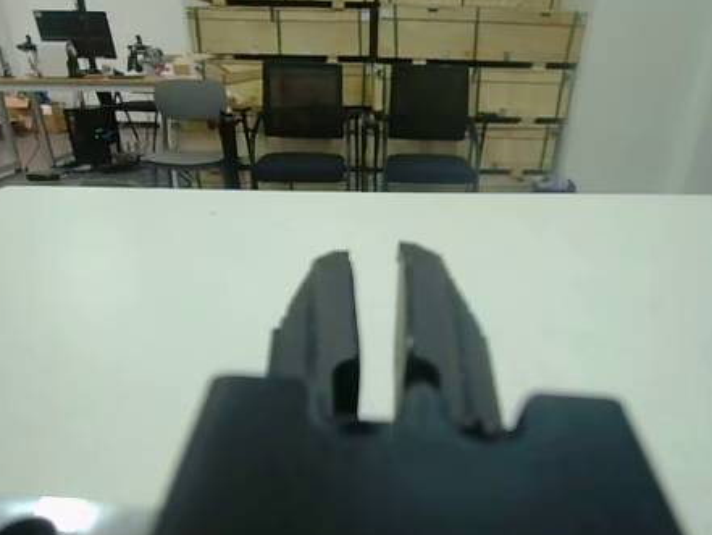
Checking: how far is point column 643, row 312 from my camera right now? 0.34 m.
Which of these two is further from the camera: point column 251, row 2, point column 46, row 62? Point column 46, row 62.
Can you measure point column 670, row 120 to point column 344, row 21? 1.81 m.
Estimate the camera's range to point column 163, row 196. 0.61 m.
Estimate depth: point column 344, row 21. 2.50 m.
